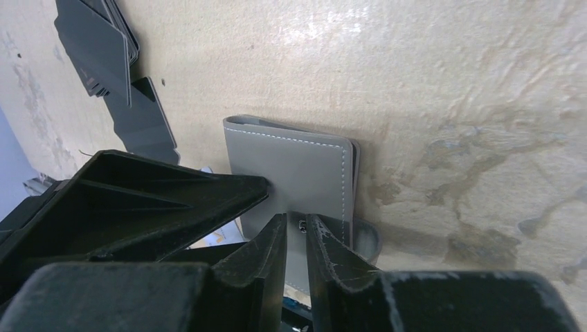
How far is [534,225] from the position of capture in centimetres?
10.7

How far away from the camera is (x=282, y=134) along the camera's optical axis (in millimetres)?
141

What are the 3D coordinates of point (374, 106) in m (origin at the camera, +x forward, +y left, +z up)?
(0.124, -0.031, 0.026)

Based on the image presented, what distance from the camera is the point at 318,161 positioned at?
137 mm

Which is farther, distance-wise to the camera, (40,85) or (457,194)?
(40,85)

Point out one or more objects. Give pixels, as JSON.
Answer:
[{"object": "metal snap button", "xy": [302, 223]}]

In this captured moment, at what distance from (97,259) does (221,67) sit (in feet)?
0.367

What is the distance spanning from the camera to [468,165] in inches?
4.40

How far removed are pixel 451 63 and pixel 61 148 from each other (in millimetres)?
470

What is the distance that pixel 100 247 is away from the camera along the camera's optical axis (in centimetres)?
10.7

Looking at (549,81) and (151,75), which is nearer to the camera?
(549,81)

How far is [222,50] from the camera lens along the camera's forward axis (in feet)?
0.527

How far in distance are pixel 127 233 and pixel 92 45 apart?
17.0 centimetres

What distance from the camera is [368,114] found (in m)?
0.127

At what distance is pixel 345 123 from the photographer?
0.135 m

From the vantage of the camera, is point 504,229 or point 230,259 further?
point 504,229

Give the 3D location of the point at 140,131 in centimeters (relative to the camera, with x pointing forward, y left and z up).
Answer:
(24.6, 13.0, 3.2)

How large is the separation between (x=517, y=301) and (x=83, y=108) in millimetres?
371
